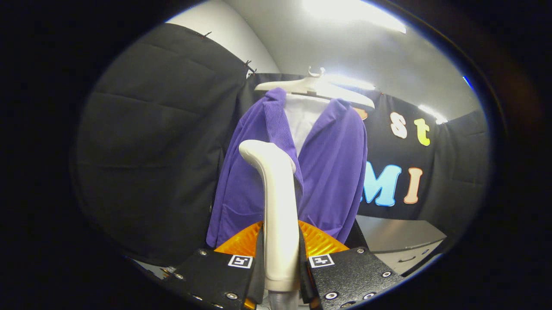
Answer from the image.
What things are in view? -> A purple garment on a pale hanger, a white handheld tool in a gripper, dark curtains, colourful letters and ceiling lights are in view.
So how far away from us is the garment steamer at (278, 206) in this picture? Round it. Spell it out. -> eleven centimetres
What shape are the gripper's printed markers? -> Square
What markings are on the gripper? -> Each side of the gripper has a square black-and-white marker on it.
